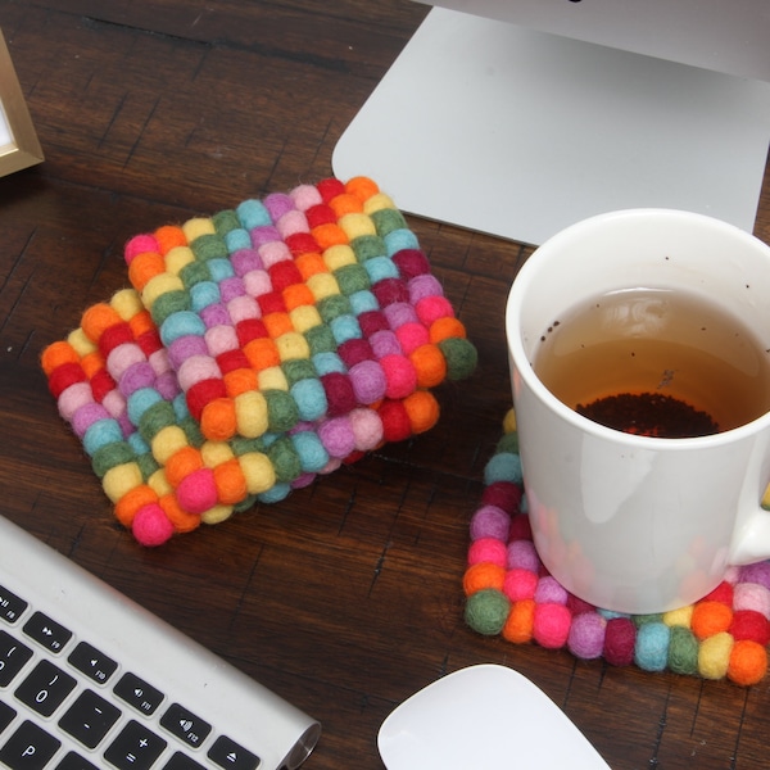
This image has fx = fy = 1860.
Operator: How broad is the yellow felt ball at [250, 413]? No need to be exact. Tell me briefly.
Robot: Around 1 centimetre across.
Operator: Would you mind estimating how wide the orange felt ball at [747, 662] is? No need to be exact. Tell me briefly.
Robot: Somewhere near 1 centimetre.
Operator: Range to the yellow felt ball at [250, 413]? No need to be exact. Answer in a sentence.
Robot: It's roughly 58 centimetres from the lens.
Operator: what is distance of the keyboard key at [89, 719] to the camera
No need to be exact. Tell me briefly.
Robot: Close to 53 centimetres.
